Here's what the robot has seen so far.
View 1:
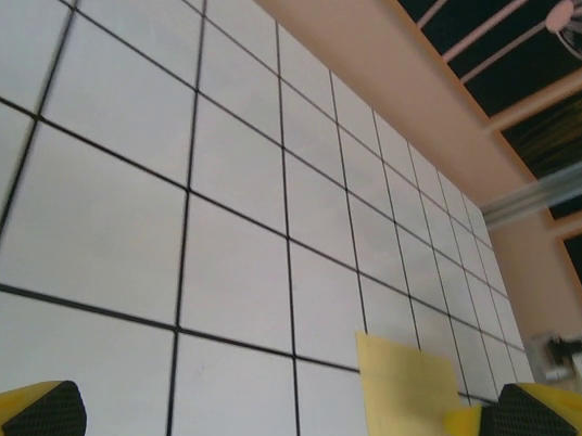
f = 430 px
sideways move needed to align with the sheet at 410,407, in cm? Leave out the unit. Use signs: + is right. +11.7
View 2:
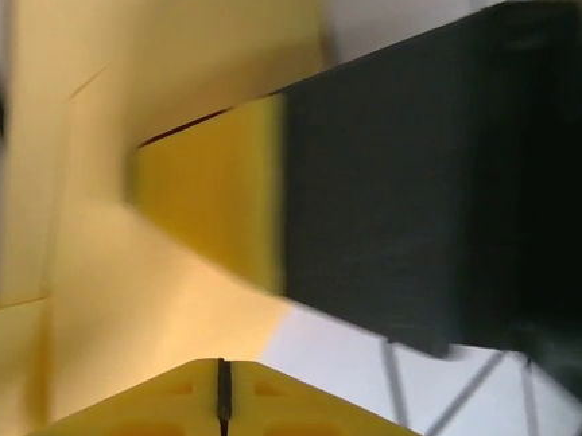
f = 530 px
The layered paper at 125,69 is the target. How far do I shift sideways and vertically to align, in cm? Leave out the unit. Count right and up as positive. [-2.2, +4.4]
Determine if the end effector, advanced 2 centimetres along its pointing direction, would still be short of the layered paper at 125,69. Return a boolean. true
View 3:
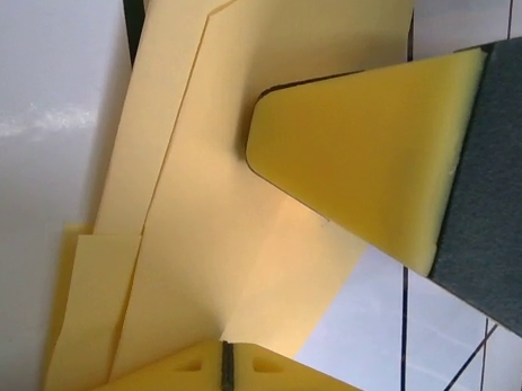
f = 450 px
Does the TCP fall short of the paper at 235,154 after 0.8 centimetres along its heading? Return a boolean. true
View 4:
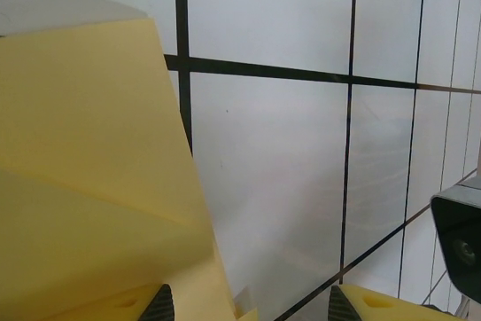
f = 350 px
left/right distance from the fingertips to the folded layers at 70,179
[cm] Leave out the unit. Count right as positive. -4.0
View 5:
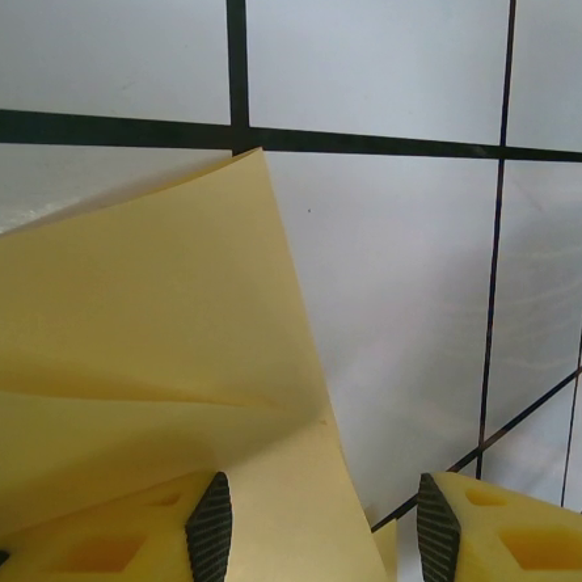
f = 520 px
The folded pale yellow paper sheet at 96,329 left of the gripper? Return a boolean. true
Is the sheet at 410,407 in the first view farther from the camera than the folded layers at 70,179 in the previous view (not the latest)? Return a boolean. true
